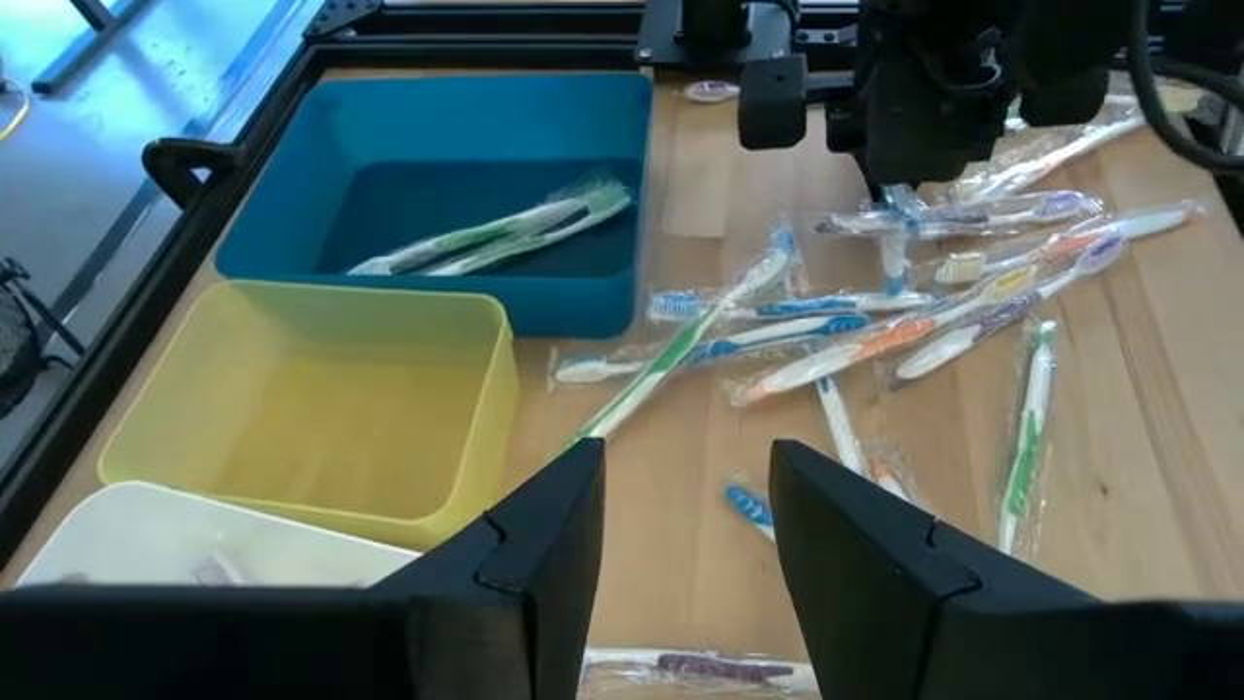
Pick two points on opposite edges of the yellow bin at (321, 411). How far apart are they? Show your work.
True span ~ 19.1 cm
Opposite edges: (157, 364), (508, 434)
Span in the image = sqrt((508 - 157)**2 + (434 - 364)**2) = 358 px
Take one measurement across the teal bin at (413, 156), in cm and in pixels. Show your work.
True span ~ 25.6 cm
Opposite edges: (259, 180), (643, 209)
Span in the image = sqrt((643 - 259)**2 + (209 - 180)**2) = 385 px
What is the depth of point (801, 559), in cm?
9.0
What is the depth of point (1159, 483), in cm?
32.1
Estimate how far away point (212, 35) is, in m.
2.286
